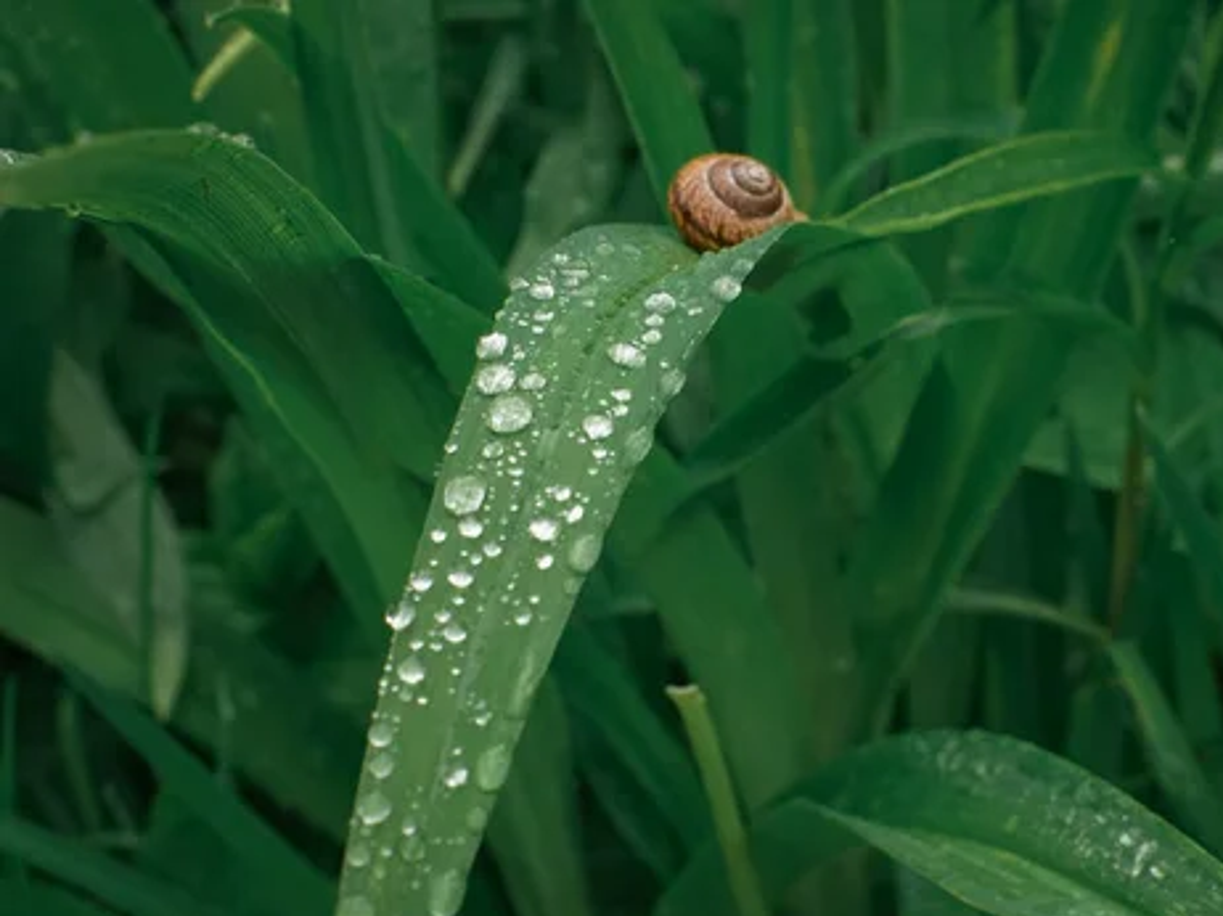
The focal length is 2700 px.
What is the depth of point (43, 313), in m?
0.580
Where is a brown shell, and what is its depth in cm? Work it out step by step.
Location: (726, 199)
Opposite edges: (668, 202), (790, 199)
Apparent size = √((790 - 668)² + (202 - 199)²) = 122 px
Real size ≈ 2.0 cm
Depth = focal length · real size / apparent size = 2700 · 2.0 / 122 = 44.3 cm
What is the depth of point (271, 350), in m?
0.449
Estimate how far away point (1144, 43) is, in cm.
46.9
